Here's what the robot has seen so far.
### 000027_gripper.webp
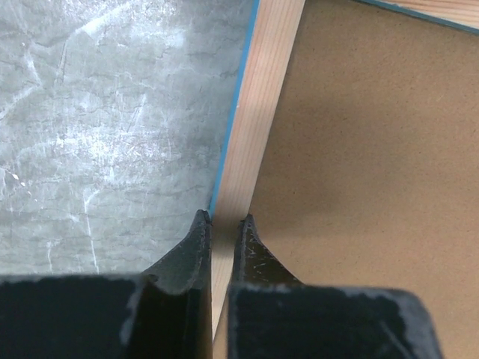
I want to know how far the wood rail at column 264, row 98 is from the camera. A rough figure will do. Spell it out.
twelve centimetres
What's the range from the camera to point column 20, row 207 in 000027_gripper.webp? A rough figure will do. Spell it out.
fifteen centimetres
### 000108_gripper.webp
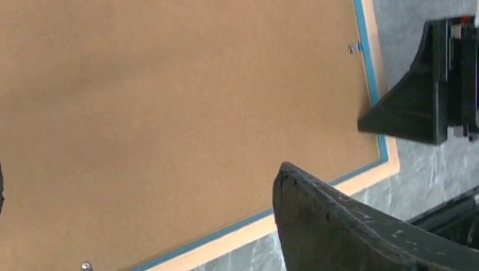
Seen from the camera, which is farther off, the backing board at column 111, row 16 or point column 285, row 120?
point column 285, row 120
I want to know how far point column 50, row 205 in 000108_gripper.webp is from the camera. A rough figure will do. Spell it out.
thirty-one centimetres
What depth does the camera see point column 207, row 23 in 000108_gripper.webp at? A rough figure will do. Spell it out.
thirty-seven centimetres
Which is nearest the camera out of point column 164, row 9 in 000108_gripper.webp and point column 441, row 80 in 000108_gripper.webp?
point column 164, row 9 in 000108_gripper.webp
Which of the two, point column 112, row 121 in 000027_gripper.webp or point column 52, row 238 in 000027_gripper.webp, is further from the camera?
point column 52, row 238 in 000027_gripper.webp
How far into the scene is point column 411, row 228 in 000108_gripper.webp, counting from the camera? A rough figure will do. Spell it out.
ten centimetres
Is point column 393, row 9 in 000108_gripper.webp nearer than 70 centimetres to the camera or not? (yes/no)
yes
